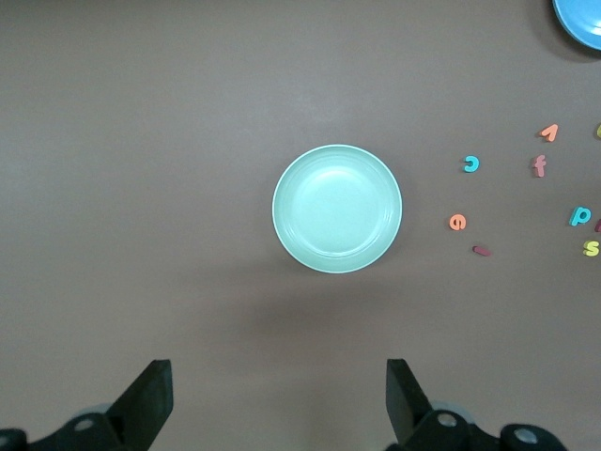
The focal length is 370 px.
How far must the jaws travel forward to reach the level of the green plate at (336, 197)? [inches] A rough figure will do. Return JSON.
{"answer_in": 16}
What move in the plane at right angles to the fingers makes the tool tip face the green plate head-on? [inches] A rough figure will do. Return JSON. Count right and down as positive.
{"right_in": 2, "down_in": -3}
